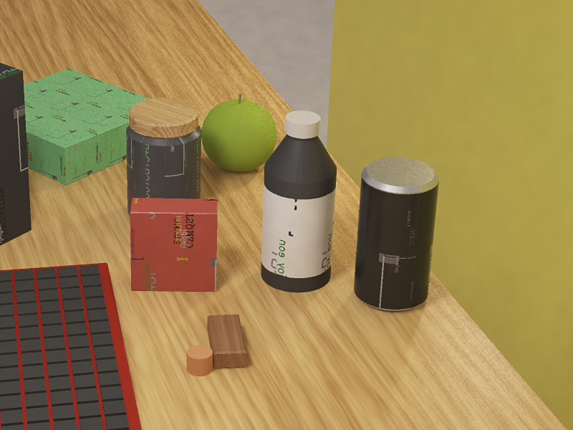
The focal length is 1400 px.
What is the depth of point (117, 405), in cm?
105.4
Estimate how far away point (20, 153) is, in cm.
128.3
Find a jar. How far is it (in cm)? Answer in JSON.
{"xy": [163, 150], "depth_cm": 129.5}
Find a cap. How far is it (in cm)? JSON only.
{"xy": [199, 360], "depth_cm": 111.5}
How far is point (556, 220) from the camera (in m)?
1.64
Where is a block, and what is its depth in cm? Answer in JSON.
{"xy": [226, 341], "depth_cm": 113.9}
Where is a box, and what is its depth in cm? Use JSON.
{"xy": [173, 244], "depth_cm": 121.6}
